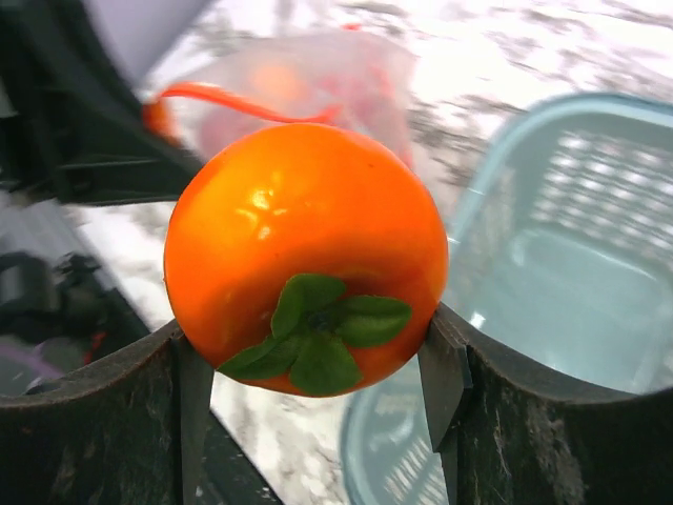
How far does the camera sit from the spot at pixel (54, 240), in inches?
23.7 inches
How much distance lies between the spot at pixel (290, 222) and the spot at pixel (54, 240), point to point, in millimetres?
657 millimetres
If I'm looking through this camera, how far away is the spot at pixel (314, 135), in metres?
0.099 metres
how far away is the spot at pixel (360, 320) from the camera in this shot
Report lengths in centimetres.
10.4 centimetres
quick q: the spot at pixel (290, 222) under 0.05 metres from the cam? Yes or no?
no
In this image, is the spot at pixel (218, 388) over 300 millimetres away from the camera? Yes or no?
yes
